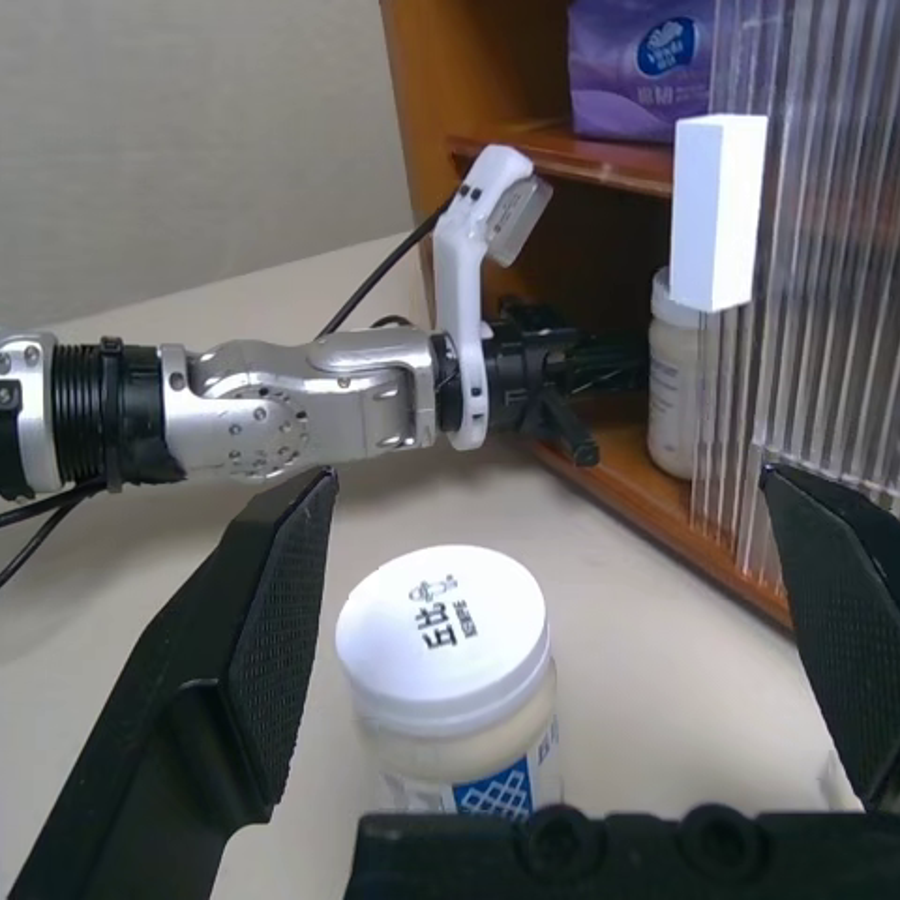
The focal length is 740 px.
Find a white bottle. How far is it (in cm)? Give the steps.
Position in the image: (443, 636)
Opposite edges: (354, 703), (554, 671)
Apparent size = √((554 - 354)² + (703 - 671)²) = 203 px
Actual size ≈ 5.0 cm
Distance = focal length · actual size / apparent size = 740 · 5.0 / 203 = 18.2 cm
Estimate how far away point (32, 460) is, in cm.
26.8
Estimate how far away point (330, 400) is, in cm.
30.2
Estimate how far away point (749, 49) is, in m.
0.205
